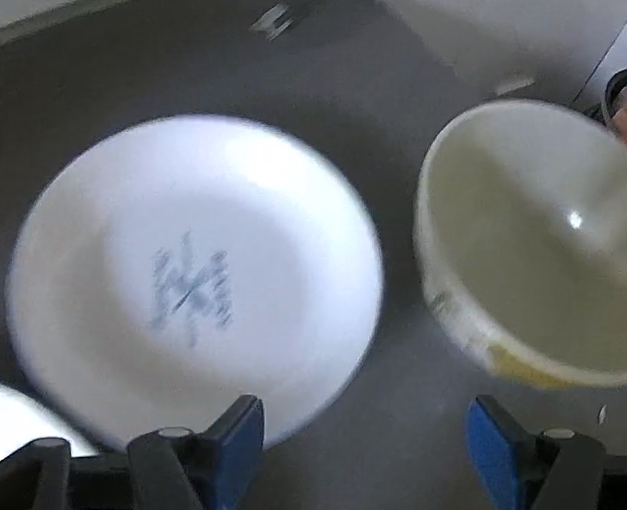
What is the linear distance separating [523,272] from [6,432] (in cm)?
27.8

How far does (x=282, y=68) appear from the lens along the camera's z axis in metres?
0.371

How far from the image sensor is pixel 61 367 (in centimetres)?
23.1

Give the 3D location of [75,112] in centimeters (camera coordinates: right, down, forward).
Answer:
(-14.9, -8.8, 32.9)

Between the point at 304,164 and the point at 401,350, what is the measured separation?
106 mm

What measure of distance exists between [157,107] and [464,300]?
0.227 metres

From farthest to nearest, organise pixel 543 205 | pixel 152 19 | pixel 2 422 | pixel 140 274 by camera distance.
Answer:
1. pixel 152 19
2. pixel 543 205
3. pixel 140 274
4. pixel 2 422

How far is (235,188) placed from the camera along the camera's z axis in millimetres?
299

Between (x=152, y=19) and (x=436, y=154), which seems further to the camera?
(x=152, y=19)

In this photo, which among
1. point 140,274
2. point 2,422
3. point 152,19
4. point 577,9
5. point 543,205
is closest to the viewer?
point 2,422

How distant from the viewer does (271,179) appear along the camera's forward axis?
0.296 meters

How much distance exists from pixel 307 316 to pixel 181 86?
17.6 cm

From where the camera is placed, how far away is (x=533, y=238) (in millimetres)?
318

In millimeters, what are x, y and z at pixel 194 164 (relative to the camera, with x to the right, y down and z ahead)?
(-63, -47, 296)

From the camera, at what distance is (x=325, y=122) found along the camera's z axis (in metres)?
0.352

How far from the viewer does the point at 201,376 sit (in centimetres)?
25.6

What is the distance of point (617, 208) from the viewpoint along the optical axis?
282mm

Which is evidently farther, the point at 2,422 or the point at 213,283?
the point at 213,283

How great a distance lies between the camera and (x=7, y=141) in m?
0.311

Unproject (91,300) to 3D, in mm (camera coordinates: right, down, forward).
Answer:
(-107, 21, 262)

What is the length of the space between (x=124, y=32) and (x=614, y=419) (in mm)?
375

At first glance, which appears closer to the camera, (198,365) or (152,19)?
(198,365)

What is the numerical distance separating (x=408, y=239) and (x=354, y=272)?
60mm
